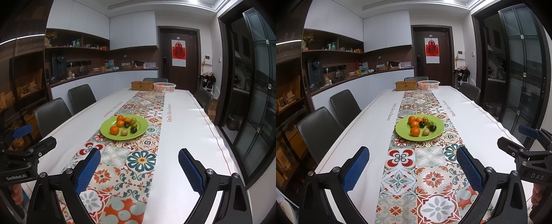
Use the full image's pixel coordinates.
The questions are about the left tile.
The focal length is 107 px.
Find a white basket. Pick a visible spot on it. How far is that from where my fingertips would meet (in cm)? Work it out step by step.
Where the fingertips would meet: at (140, 147), depth ≈ 12.9 cm
White basket: at (165, 87), depth ≈ 106.7 cm
Ahead = object depth - fingertip depth = 106.7 - 12.9 = 93.8 cm
Right of the fingertips ≈ 26.6 cm
Down from the fingertips ≈ -36.7 cm
Distance = √(ahead² + right² + down²) = √(93.8² + 26.6² + (-36.7)²) = 104.2 cm
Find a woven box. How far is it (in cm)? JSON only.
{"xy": [142, 85], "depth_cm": 117.0}
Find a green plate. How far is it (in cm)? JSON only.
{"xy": [141, 128], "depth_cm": 45.7}
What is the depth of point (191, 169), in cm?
7.7
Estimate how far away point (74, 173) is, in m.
0.064
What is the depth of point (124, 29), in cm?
161.9
